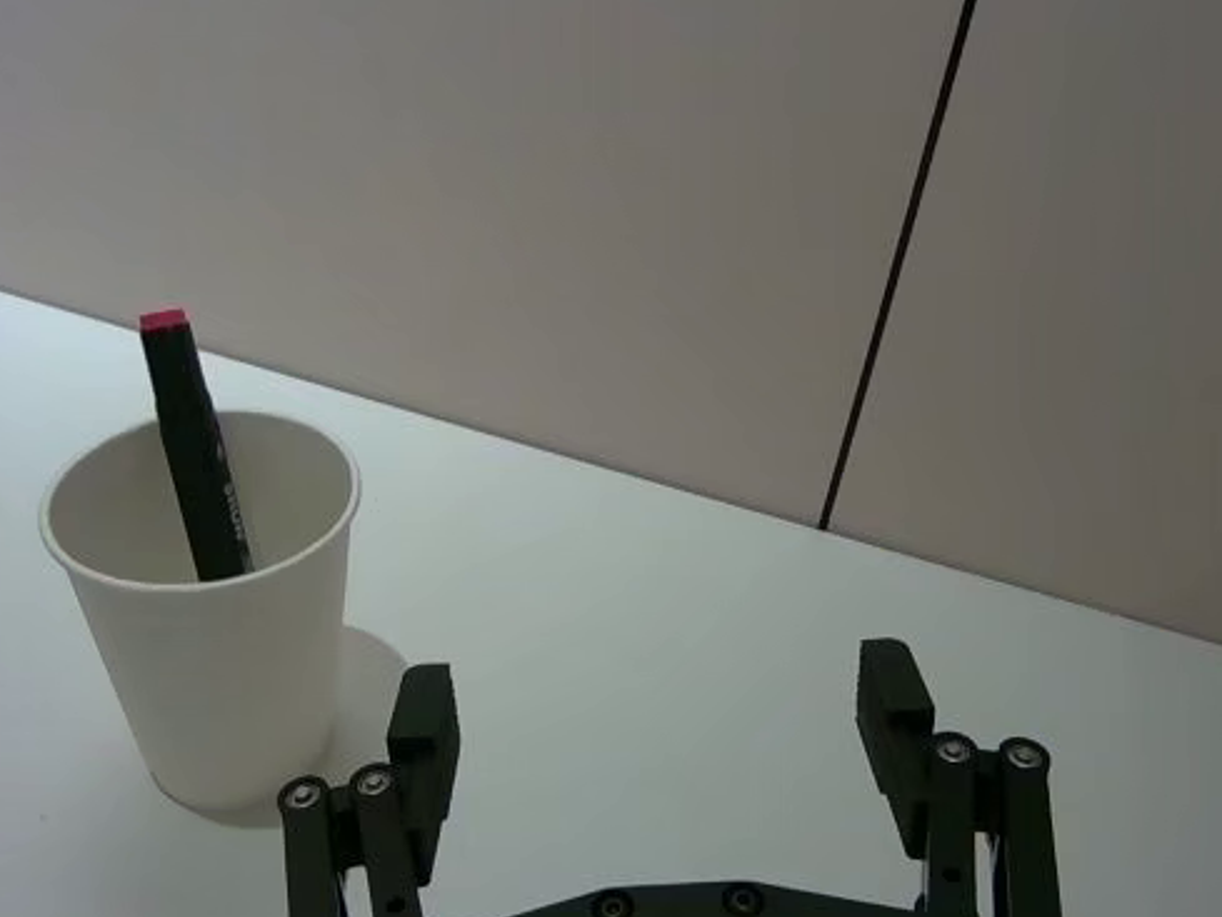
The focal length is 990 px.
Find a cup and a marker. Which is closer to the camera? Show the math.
Cup: at (221, 668), depth ~ 28.0 cm
Marker: at (193, 441), depth ~ 31.3 cm
Comparison: 28.0 < 31.3
Closer: cup
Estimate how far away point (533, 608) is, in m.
0.430
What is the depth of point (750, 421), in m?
0.484
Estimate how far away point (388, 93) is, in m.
0.457
